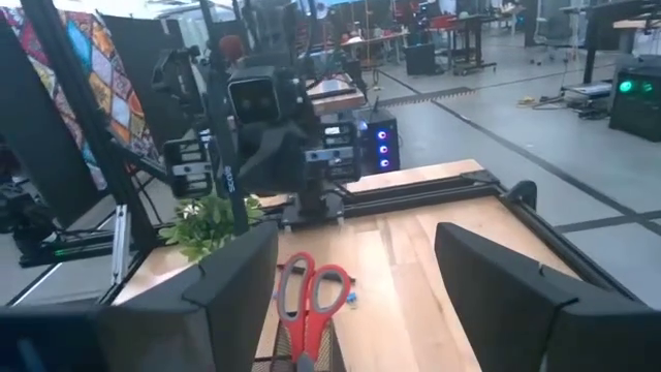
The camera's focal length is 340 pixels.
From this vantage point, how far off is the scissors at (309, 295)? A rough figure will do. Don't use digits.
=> Thirty-four centimetres
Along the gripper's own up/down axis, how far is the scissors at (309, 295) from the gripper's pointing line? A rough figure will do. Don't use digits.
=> Down: seventeen centimetres
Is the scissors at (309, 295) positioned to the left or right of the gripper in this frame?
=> Left
